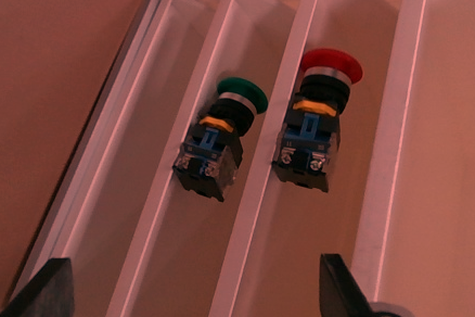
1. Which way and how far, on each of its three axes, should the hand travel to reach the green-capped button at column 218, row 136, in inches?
0.3 right; 1.4 up; 3.9 forward
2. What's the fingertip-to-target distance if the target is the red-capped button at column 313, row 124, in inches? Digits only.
3.8
